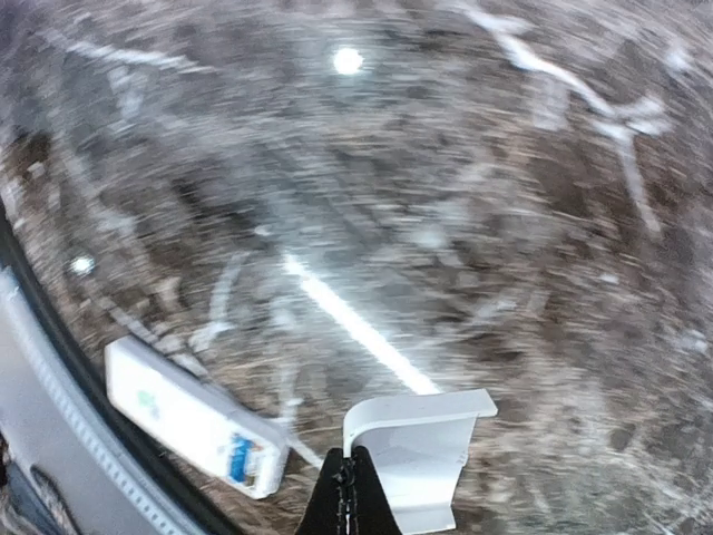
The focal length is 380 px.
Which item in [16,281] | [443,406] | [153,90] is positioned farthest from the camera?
[16,281]

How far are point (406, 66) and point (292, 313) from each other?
0.401 ft

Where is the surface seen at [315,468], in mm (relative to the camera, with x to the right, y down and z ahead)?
(-17, 113, 195)

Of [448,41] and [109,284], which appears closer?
[448,41]

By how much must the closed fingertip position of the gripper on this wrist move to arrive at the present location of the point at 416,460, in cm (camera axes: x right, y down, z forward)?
(2.0, 0.4, 0.8)

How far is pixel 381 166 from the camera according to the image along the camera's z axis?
152 mm

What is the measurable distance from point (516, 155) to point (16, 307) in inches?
18.44

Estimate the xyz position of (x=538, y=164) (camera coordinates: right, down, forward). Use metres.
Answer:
(0.074, -0.040, 0.130)

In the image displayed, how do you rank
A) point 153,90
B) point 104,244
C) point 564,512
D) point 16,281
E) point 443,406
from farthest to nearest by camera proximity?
point 16,281 → point 104,244 → point 153,90 → point 564,512 → point 443,406

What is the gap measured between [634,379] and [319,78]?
0.630ft

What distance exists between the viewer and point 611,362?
13.2cm

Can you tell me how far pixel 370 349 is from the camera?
16.9 centimetres

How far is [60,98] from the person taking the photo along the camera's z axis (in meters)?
0.22

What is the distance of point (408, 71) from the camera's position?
140 mm

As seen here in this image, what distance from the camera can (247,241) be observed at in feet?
0.59

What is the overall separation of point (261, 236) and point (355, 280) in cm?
5.1

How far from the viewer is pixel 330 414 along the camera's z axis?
18.4 centimetres

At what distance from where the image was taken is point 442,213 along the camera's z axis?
14.7 cm

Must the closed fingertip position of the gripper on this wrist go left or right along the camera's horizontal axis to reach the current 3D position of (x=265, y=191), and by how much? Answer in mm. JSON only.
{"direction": "left", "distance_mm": 38}

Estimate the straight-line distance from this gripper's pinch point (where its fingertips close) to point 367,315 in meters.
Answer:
0.08

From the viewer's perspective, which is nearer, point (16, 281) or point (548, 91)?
point (548, 91)

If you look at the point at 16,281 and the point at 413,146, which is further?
the point at 16,281

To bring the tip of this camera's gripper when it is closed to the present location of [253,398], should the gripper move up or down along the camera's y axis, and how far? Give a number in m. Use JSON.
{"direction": "down", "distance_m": 0.020}

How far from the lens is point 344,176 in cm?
15.8

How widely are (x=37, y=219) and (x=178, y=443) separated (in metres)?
0.23

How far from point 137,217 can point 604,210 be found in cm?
24.2

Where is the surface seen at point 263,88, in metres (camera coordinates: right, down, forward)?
(-0.039, -0.084, 0.163)
